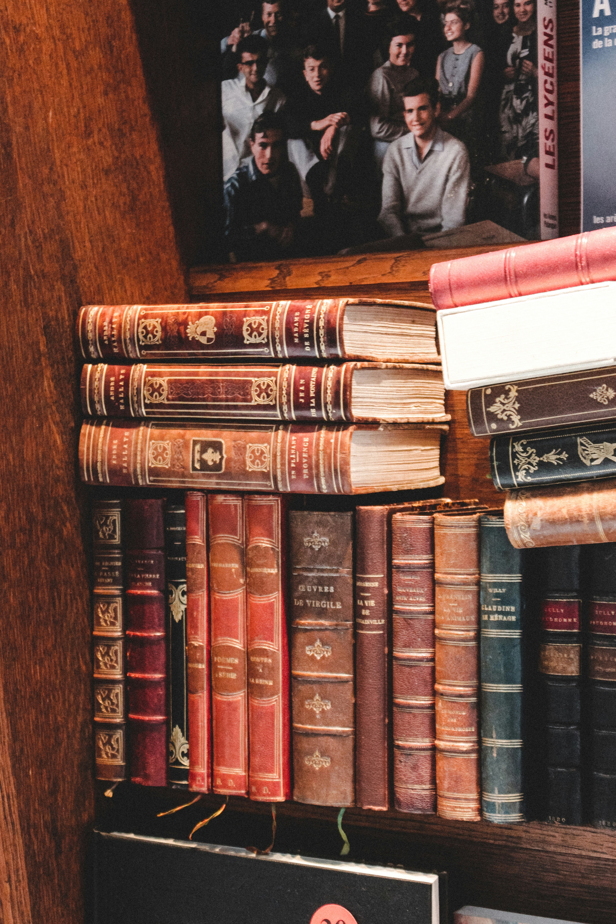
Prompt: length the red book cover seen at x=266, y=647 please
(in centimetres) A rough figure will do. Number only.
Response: 19

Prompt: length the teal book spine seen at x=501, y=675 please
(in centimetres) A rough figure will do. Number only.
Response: 18

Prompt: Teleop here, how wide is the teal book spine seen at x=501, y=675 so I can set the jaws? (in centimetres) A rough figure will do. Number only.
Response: 2

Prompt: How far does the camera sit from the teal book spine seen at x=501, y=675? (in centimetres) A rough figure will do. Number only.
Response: 78

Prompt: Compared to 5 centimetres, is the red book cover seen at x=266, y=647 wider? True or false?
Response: False

